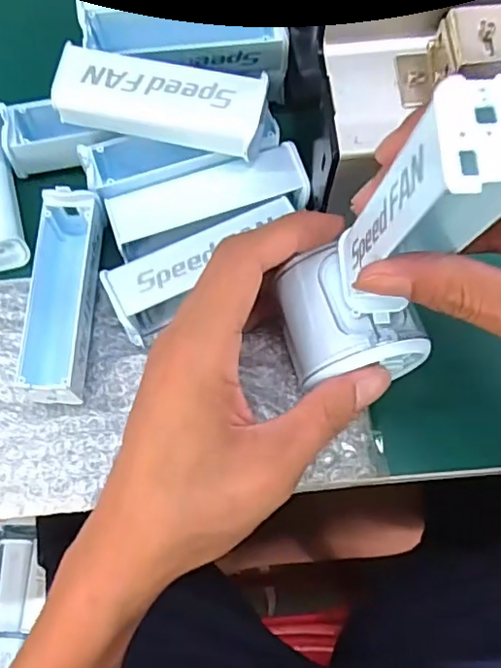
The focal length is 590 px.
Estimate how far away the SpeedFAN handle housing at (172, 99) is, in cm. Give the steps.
Edge pixels: (53, 77), (261, 119)
Physical size ≈ 10.3 cm
Size in the image = √((261 - 53)² + (119 - 77)²) = 212 px
Depth = focal length · physical size / size in the image = 590 · 10.3 / 212 = 28.7 cm
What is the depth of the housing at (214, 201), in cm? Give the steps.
Edge pixels: (113, 232), (304, 170)
Physical size ≈ 10.3 cm
Size in the image = √((304 - 113)² + (232 - 170)²) = 201 px
Depth = focal length · physical size / size in the image = 590 · 10.3 / 201 = 30.2 cm
